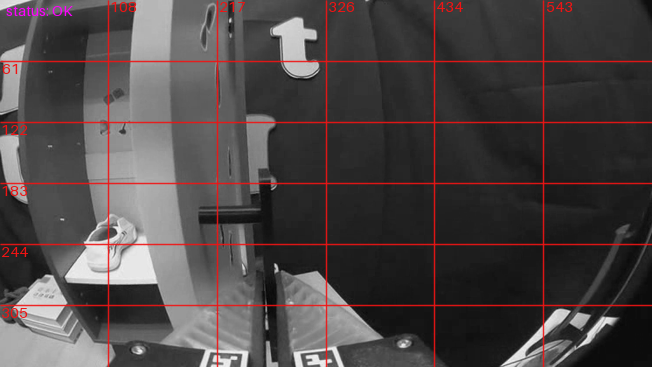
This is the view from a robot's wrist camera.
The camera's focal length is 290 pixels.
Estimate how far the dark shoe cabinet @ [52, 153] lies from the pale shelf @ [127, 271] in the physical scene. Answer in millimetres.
285
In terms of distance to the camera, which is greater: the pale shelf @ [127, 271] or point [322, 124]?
point [322, 124]
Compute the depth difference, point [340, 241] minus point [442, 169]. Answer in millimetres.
174
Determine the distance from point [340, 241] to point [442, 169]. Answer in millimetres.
513
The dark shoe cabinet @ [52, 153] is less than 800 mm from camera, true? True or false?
true
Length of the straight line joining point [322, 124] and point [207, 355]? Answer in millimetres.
1014
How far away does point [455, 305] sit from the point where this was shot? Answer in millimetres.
951
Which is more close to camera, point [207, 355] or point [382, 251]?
point [207, 355]
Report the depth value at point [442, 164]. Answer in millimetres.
977
